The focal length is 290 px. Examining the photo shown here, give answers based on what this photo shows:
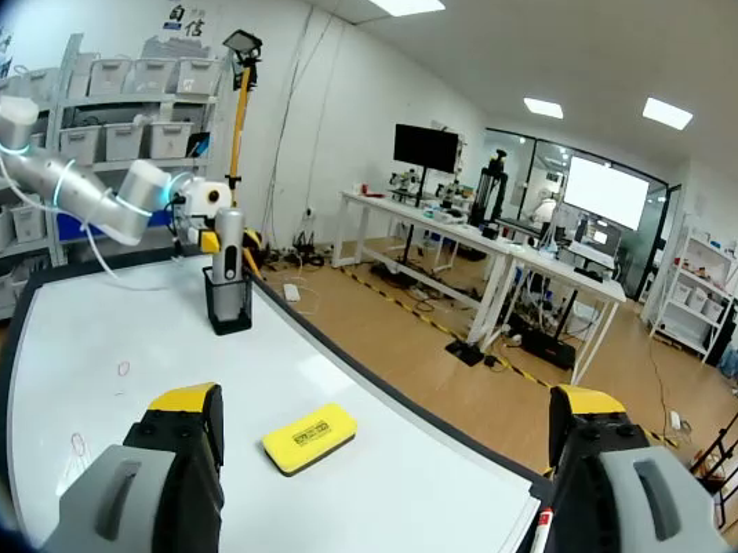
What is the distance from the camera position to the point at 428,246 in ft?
13.491

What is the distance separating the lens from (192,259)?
68.2 cm

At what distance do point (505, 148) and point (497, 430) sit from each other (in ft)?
17.909

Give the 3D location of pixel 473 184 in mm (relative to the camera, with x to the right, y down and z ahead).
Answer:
(2149, -1900, 5506)

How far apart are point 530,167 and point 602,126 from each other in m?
1.822

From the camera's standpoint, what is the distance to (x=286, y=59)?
2091mm

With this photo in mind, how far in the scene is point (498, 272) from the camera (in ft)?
5.507

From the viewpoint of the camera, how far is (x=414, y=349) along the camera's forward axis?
1.821m

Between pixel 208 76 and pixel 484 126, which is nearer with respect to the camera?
pixel 208 76

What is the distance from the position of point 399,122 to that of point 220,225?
12.024ft

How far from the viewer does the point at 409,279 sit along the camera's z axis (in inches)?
113.22

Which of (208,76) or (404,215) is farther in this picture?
(404,215)

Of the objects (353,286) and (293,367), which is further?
(353,286)

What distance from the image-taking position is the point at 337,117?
9.112ft

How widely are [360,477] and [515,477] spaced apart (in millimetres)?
193

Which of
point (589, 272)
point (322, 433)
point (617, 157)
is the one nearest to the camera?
point (322, 433)

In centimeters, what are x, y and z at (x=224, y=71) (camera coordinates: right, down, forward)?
(-98.5, -132.9, 138.5)

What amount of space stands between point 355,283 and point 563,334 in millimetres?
2034

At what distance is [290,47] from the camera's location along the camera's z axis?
205.0 centimetres

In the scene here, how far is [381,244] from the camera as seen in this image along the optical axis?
385.4 cm

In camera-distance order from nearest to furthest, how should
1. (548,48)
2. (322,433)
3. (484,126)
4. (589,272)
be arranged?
1. (322,433)
2. (589,272)
3. (548,48)
4. (484,126)

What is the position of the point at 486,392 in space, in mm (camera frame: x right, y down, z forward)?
(670, 682, 1499)

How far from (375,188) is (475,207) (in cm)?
139.3
